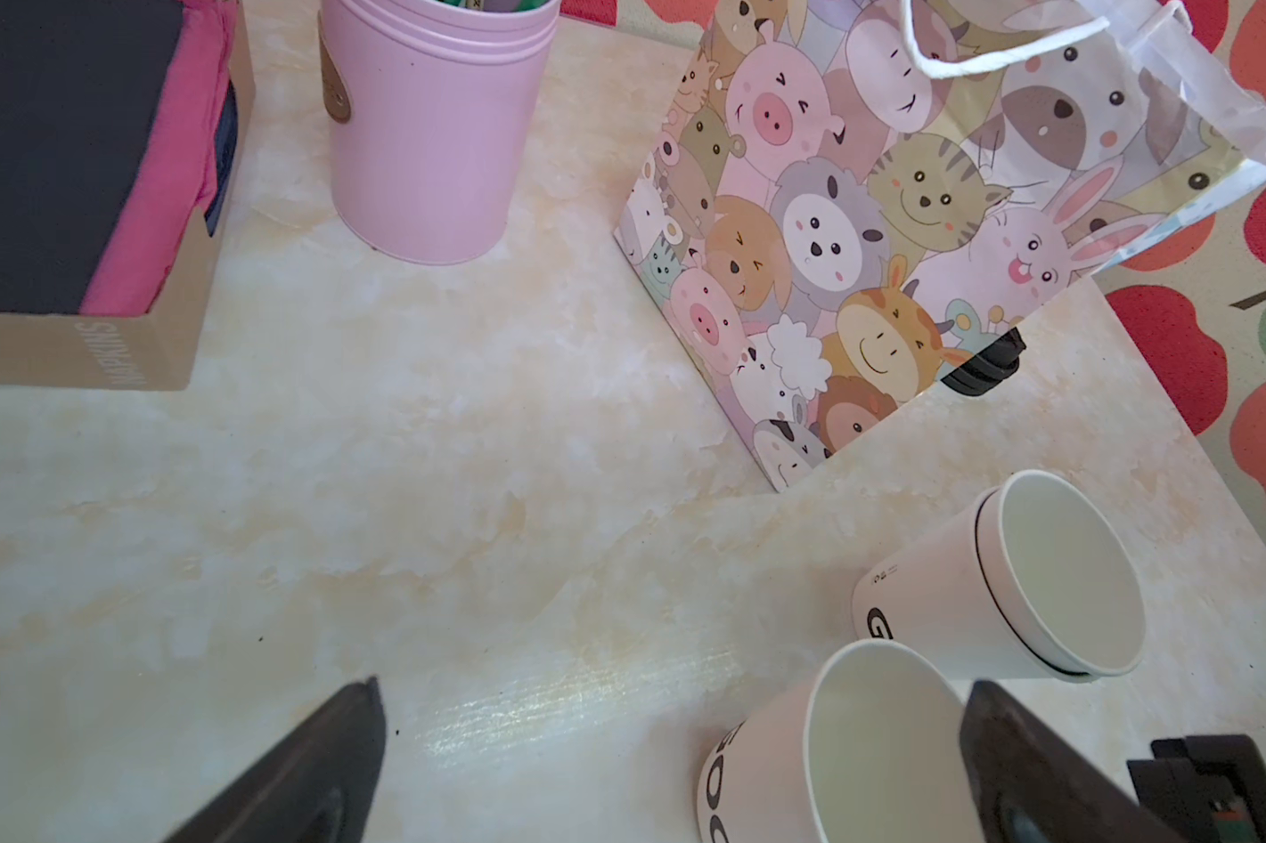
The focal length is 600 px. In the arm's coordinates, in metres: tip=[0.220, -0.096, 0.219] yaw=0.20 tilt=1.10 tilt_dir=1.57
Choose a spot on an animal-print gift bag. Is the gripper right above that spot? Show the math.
Animal-print gift bag: at (924, 154)
Going straight down, the gripper lands at: (480, 771)
Error right in the image: about 0.126 m
Error up in the image: about 0.203 m
Image right, in the arm's axes = (cos(yaw), sin(yaw)) = (cos(0.20), sin(0.20)) = (0.980, 0.199)
Image up, in the arm's axes = (-sin(yaw), cos(yaw)) = (-0.199, 0.980)
Move = error right * image right + error up * image up = 0.126 * (0.980, 0.199) + 0.203 * (-0.199, 0.980) = (0.083, 0.224) m
New position = tip + move = (0.220, -0.096) + (0.083, 0.224) = (0.303, 0.128) m
Distance to move = sqrt(0.083^2 + 0.224^2) = 0.239 m
Lined up (within 0.02 m)? 0.239 >= 0.02, so no
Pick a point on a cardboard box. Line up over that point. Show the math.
Cardboard box: at (134, 354)
Going straight down, the gripper lands at: (480, 771)
Error right in the image: about -0.170 m
Error up in the image: about 0.138 m
Image right, in the arm's axes = (cos(yaw), sin(yaw)) = (cos(0.20), sin(0.20)) = (0.980, 0.199)
Image up, in the arm's axes = (-sin(yaw), cos(yaw)) = (-0.199, 0.980)
Move = error right * image right + error up * image up = -0.170 * (0.980, 0.199) + 0.138 * (-0.199, 0.980) = (-0.194, 0.101) m
New position = tip + move = (0.220, -0.096) + (-0.194, 0.101) = (0.026, 0.005) m
Distance to move = sqrt((-0.194)^2 + 0.101^2) = 0.219 m
Lined up already (within 0.02 m)? 0.219 >= 0.02, so no
